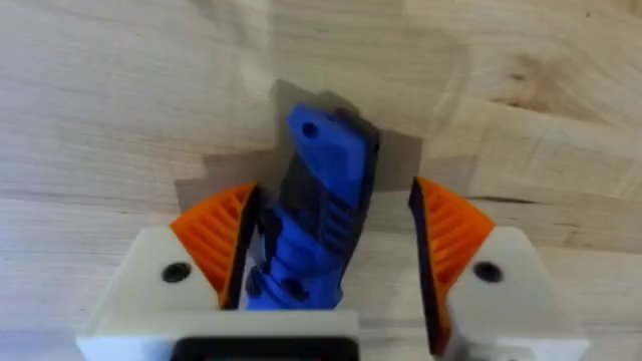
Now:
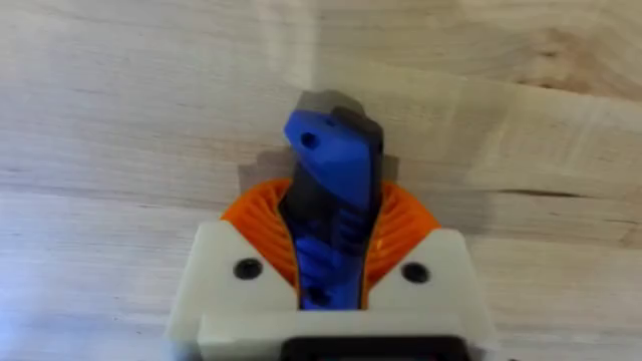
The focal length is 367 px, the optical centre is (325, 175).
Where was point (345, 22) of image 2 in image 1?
[344, 37]
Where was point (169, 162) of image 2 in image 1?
[155, 167]
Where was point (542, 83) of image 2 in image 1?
[510, 102]
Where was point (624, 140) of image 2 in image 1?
[572, 155]
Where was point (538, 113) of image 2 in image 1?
[506, 129]
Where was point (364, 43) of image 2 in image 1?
[360, 58]
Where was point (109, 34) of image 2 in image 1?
[102, 32]
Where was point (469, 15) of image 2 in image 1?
[455, 38]
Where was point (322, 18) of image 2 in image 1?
[323, 31]
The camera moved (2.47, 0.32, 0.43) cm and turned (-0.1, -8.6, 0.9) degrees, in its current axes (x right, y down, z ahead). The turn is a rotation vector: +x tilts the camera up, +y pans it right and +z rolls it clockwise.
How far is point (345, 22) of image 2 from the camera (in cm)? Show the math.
Same point in image 1: (344, 37)
Lens distortion: small
Corrected for the turn = (344, 37) rotated by (0.1, 8.6, -0.9) degrees = (398, 33)
Shift in x = 398 - 345 = 53 px
Pixels from centre = 398 - 325 = 73 px
Depth = (focal length × move right - pixels from centre × move ahead) / shift = (367 × 2.47 - 73 × 0.43) / 53 = (906.49 - 31.39) / 53 = 875.1 / 53 = 16.5 cm
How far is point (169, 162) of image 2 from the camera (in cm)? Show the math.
Same point in image 1: (155, 167)
Lens distortion: small
Corrected for the turn = (155, 167) rotated by (0.1, 8.6, -0.9) degrees = (218, 169)
Shift in x = 218 - 169 = 49 px
Pixels from centre = 218 - 325 = -107 px
Depth = (focal length × move right - pixels from centre × move ahead) / shift = (367 × 2.47 - (-107) × 0.43) / 49 = (906.49 - (-46.01)) / 49 = 952.5 / 49 = 19.4 cm
